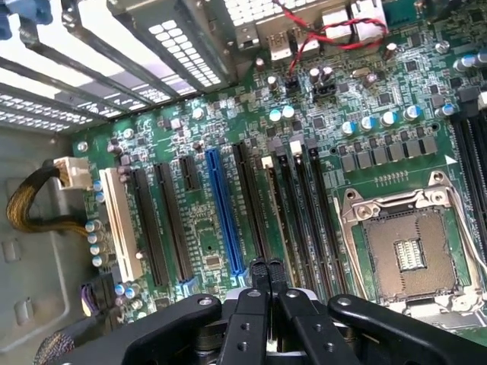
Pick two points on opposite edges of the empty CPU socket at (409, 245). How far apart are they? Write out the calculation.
True size: about 8.3 cm
Opposite edges: (399, 191), (424, 317)
Apparent size = sqrt((424 - 399)^2 + (317 - 191)^2) = 128 px
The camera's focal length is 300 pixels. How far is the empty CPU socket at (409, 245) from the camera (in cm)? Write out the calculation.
Distance = focal length * true size / apparent size = 300 * 8.3 / 128 = 19.5 cm
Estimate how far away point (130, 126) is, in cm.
23.5
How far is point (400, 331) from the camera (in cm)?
8.3
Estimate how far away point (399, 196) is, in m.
0.198
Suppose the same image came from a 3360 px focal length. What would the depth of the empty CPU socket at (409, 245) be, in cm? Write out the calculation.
Distance = focal length * true size / apparent size = 3360 * 8.3 / 128 = 217.9 cm
